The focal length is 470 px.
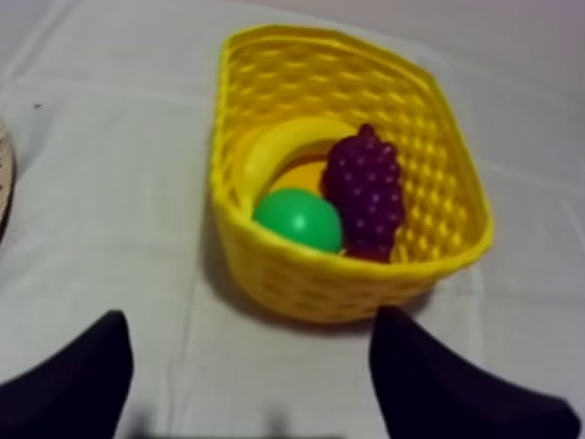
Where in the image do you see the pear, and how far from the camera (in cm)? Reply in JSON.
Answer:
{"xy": [298, 219], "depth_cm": 30.8}

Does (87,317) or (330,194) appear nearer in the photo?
(87,317)

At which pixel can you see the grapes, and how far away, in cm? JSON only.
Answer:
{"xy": [367, 193], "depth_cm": 34.9}

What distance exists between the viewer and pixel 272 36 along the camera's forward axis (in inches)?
13.47

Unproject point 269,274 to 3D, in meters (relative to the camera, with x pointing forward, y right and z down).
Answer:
(0.257, -0.013, 0.030)

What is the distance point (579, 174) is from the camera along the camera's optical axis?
0.53 metres

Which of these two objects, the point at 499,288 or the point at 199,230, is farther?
the point at 499,288

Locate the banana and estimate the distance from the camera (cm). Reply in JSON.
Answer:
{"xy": [280, 145], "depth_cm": 37.5}

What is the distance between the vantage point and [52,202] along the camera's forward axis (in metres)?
0.33

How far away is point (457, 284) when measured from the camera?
37.1 cm

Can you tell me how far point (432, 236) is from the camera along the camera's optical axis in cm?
33.7

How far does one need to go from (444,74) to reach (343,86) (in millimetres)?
243

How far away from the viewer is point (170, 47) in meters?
0.47

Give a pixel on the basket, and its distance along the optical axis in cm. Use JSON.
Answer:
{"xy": [334, 282], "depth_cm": 24.4}

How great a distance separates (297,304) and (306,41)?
210 millimetres

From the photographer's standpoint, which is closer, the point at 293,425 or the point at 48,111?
the point at 293,425

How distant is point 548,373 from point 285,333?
232mm

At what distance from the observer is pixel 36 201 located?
1.058 ft

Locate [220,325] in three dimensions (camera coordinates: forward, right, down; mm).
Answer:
(304, -48, 71)

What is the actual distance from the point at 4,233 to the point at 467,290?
1.220ft

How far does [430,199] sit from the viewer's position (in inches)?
13.68
